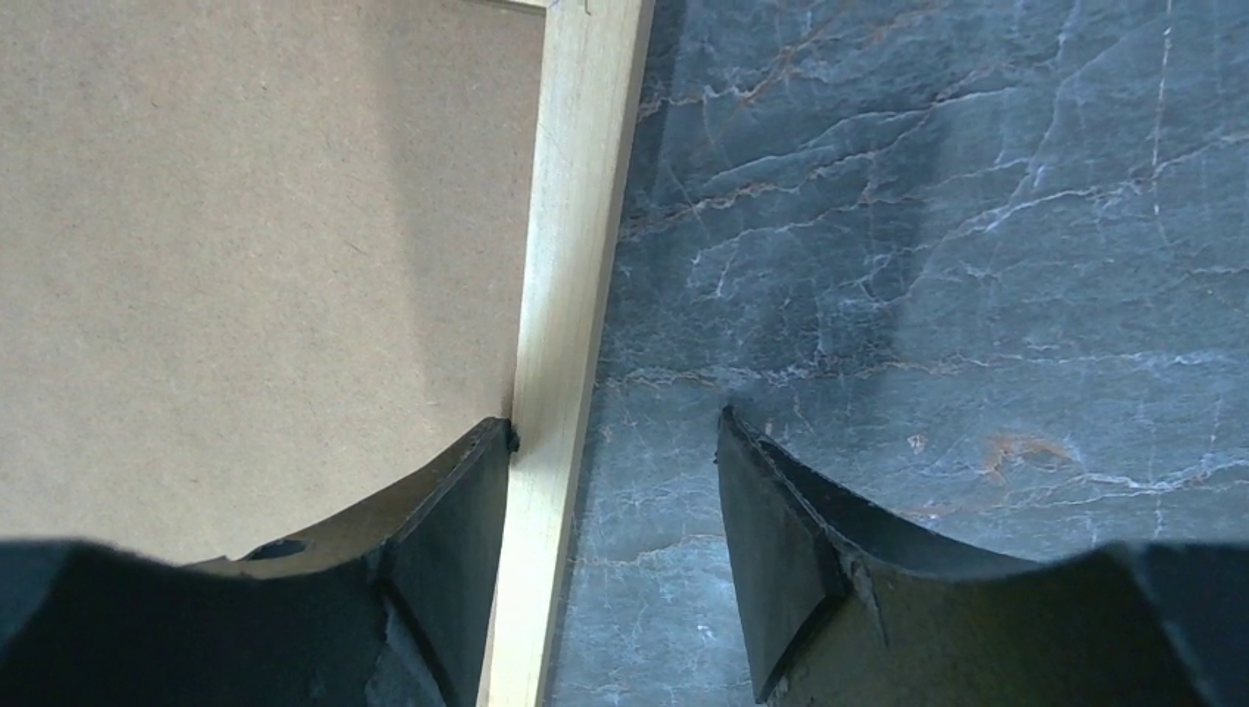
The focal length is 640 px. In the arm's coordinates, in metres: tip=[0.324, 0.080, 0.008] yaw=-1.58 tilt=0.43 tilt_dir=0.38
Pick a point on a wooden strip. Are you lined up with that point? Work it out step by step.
Wooden strip: at (570, 209)
Going straight down, the gripper lands at: (620, 410)
Error right in the image ~ -0.009 m
Error up in the image ~ 0.050 m
Image right, in the arm's axes = (cos(yaw), sin(yaw)) = (cos(-1.58), sin(-1.58)) = (-0.009, -1.000)
Image up, in the arm's axes = (-sin(yaw), cos(yaw)) = (1.000, -0.009)
Move = error right * image right + error up * image up = -0.009 * (-0.009, -1.000) + 0.050 * (1.000, -0.009) = (0.050, 0.009) m
Goal = tip + move = (0.324, 0.080) + (0.050, 0.009) = (0.374, 0.089) m
Length of the move = sqrt(0.050**2 + 0.009**2) = 0.051 m
Lined up (within 0.02 m)? 0.051 >= 0.02, so no
